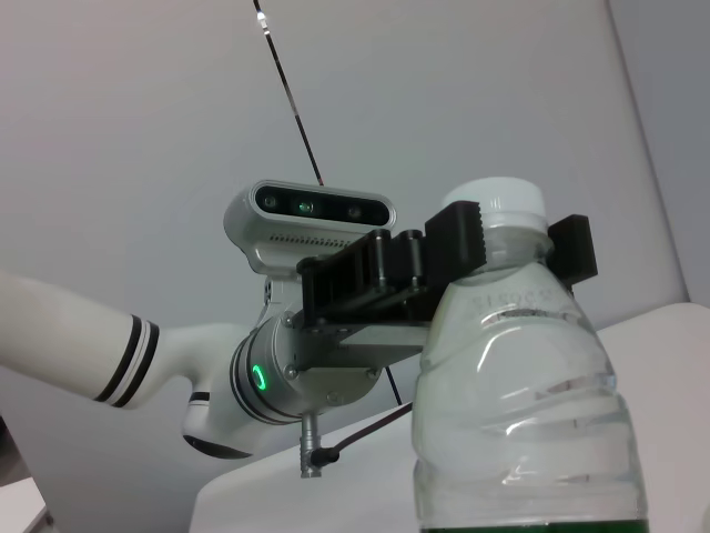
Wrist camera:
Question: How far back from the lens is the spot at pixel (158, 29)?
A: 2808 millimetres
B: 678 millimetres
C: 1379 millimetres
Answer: B

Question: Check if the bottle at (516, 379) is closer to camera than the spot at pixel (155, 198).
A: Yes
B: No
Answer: A

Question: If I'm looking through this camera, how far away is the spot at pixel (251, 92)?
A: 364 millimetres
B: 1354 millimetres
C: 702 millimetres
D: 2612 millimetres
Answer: C

